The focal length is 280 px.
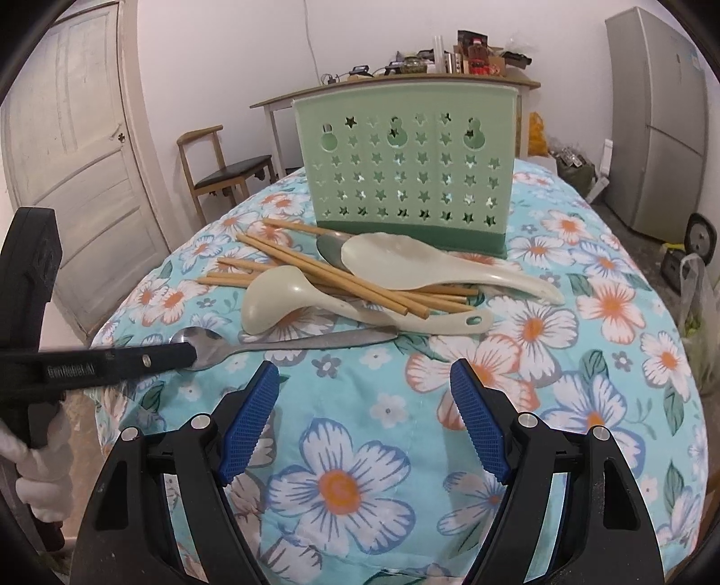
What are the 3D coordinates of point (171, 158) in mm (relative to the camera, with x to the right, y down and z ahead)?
(-1047, -734, 1061)

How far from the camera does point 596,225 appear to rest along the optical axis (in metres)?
0.23

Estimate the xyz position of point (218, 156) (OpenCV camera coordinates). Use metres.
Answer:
(-0.893, -0.832, 1.329)

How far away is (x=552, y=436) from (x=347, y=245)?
17.6 centimetres

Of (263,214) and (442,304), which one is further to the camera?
(263,214)

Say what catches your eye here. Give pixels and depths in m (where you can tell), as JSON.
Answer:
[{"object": "cream ladle", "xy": [279, 302], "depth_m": 0.166}, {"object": "cluttered side table", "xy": [337, 87]}, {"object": "chair", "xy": [234, 171], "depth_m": 1.155}, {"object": "rice paddle", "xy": [405, 266], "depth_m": 0.192}, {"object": "green holder", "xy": [405, 167], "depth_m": 0.196}, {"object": "door", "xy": [76, 149]}]

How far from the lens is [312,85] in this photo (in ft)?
6.19

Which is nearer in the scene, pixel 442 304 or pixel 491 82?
pixel 442 304

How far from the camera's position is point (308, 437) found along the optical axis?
11.4cm

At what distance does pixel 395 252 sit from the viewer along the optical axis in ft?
0.67

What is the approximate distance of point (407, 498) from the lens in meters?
0.09

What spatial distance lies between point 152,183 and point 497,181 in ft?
5.54

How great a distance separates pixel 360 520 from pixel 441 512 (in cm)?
3.2

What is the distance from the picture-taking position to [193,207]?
129.1 centimetres

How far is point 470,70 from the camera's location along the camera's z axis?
35.89 inches

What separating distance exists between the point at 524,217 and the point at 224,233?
337 mm

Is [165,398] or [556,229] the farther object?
[556,229]

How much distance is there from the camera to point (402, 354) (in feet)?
0.48
